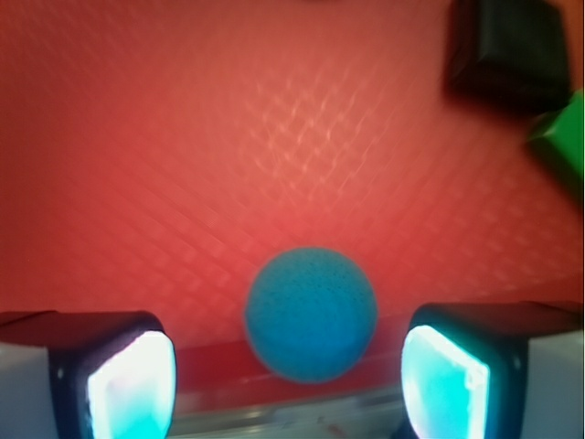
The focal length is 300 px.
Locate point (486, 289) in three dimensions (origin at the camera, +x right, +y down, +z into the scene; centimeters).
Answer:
(8.6, 2.7, 12.0)

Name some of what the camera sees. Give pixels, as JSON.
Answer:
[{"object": "blue ball", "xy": [312, 314]}]

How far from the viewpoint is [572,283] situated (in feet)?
0.39

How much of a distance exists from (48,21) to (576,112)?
23.4 centimetres

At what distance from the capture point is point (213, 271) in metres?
0.12

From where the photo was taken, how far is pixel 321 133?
12.4 centimetres

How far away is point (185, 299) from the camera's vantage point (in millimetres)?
123

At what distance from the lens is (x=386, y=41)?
12.5cm

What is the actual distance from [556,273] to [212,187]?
0.15 metres

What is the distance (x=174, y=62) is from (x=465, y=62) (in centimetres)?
11.9

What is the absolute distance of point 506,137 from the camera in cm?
12.1

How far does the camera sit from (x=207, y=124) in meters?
0.12

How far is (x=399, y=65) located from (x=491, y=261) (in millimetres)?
91

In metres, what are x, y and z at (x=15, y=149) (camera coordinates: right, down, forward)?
(-0.119, -0.034, 0.127)

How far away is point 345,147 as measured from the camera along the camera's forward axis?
0.406 ft
